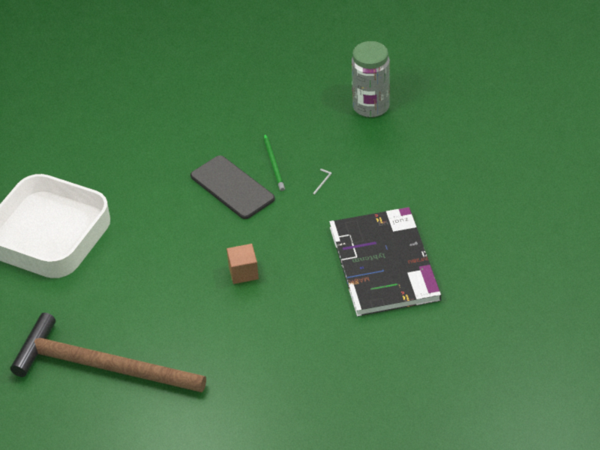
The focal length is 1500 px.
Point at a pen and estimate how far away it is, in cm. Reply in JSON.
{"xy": [274, 163], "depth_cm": 258.6}
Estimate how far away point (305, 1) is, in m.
2.909
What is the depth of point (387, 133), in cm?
264.0
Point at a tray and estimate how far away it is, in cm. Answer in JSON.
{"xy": [50, 225], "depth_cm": 251.5}
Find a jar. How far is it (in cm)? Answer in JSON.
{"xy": [370, 79], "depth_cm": 259.9}
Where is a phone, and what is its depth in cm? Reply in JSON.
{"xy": [232, 187], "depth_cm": 255.2}
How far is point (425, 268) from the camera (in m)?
2.395
